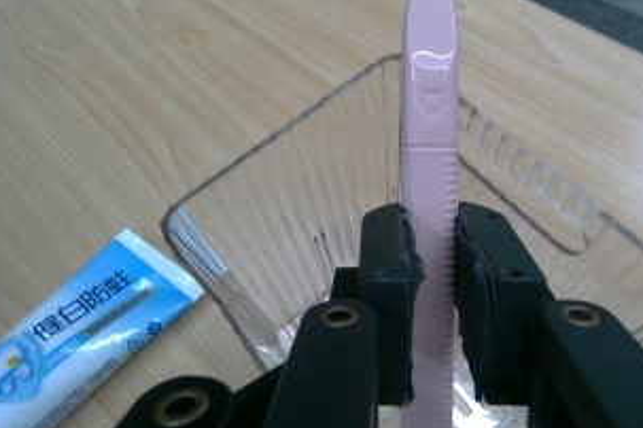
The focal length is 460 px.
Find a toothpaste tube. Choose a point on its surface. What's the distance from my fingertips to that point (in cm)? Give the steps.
Where the fingertips would meet: at (426, 242), depth ≈ 11.2 cm
Toothpaste tube: at (68, 337), depth ≈ 19.6 cm
Ahead = object depth - fingertip depth = 19.6 - 11.2 = 8.4 cm
Right of the fingertips ≈ -14.6 cm
Down from the fingertips ≈ 4.6 cm
Distance = √(ahead² + right² + down²) = √(8.4² + (-14.6)² + 4.6²) = 17.5 cm
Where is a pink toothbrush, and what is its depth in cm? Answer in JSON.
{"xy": [429, 98], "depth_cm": 9.1}
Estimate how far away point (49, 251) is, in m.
0.242
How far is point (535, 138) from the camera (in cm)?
27.7
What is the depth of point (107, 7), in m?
0.351
